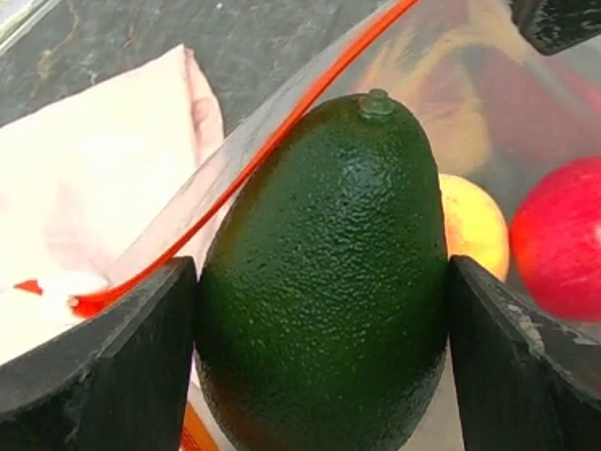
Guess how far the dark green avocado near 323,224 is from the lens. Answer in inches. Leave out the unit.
4.9
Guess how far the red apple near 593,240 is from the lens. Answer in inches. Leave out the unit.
10.6
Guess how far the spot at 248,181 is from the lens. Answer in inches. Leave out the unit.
5.5
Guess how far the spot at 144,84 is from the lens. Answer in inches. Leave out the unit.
18.8
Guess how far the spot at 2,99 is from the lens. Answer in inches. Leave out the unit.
21.5
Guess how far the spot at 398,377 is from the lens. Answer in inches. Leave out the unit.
5.0
